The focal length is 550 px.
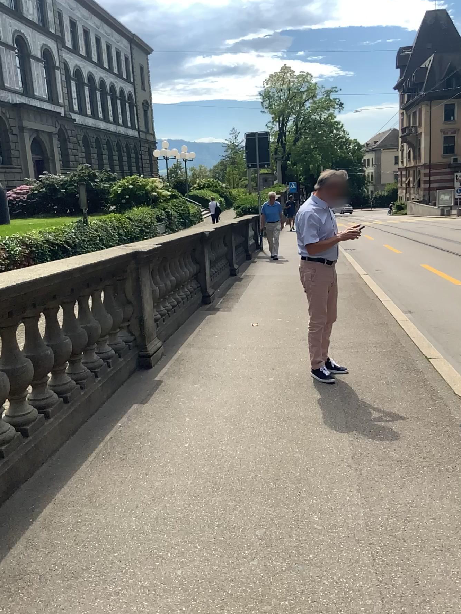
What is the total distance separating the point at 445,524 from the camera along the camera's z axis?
2.45m

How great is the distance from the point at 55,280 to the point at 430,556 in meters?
2.40

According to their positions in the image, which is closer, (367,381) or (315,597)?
(315,597)

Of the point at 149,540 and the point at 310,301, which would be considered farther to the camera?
the point at 310,301

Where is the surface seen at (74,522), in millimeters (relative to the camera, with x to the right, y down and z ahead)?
(-704, 969, 2519)

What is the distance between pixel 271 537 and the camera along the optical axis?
7.88 ft

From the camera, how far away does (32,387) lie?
10.3 ft

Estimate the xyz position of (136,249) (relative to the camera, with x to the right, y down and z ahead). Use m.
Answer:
(-0.79, -0.48, 4.66)

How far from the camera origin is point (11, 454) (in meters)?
2.79

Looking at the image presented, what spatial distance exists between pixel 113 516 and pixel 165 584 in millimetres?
533

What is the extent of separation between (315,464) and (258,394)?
3.57 ft

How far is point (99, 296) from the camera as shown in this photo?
165 inches

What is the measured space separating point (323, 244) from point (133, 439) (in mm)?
2038

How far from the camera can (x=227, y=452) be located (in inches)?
126

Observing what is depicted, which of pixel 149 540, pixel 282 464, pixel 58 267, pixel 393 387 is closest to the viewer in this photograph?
pixel 149 540

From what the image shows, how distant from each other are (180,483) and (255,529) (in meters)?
0.55

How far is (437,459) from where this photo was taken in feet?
10.0

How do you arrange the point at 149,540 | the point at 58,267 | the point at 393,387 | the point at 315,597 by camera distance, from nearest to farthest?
the point at 315,597 < the point at 149,540 < the point at 58,267 < the point at 393,387

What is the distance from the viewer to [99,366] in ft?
13.5

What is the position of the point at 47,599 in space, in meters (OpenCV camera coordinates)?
(-0.66, 1.07, 2.04)

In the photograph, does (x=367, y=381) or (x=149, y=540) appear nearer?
(x=149, y=540)

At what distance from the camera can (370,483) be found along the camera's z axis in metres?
2.83

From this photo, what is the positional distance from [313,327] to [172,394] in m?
1.26
